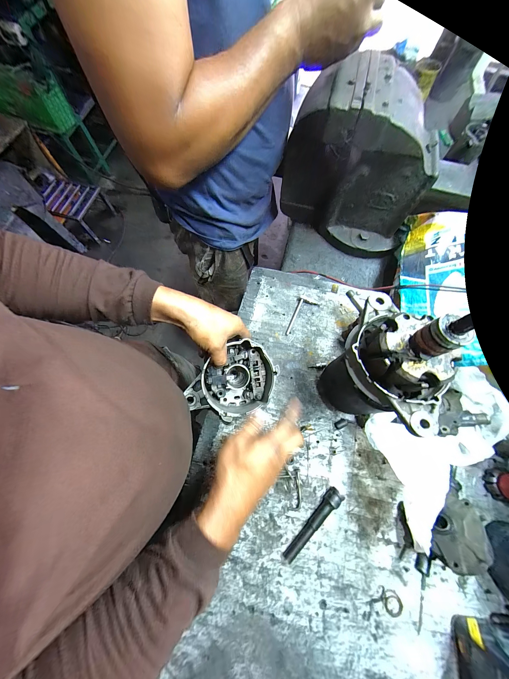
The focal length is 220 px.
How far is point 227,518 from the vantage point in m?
0.24

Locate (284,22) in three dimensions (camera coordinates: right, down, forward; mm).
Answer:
(38, -402, 278)

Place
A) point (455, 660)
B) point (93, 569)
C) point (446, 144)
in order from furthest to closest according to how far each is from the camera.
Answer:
point (446, 144)
point (455, 660)
point (93, 569)

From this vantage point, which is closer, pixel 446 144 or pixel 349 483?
pixel 349 483

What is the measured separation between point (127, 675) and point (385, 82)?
82.7cm

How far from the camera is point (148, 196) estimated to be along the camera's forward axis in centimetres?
168.5

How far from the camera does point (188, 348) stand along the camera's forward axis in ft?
4.24

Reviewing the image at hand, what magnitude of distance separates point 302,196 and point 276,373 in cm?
45.5

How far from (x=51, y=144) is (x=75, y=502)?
2.22 m

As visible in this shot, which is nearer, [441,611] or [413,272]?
[441,611]

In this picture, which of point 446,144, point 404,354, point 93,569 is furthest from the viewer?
point 446,144

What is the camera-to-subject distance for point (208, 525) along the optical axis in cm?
23.0

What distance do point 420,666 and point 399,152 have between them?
79.6 cm

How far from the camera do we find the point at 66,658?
7.23 inches

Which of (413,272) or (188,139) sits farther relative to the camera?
(413,272)

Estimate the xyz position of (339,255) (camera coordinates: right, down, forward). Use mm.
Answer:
(225, -224, 582)

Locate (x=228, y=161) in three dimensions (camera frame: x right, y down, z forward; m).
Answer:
(-0.047, -0.325, 0.400)

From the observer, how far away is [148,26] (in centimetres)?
20.4

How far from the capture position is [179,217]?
51.4cm

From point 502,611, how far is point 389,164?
0.75 meters

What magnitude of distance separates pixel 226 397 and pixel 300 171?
52.0 centimetres

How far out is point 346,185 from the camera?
1.554ft

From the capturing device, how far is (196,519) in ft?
0.77
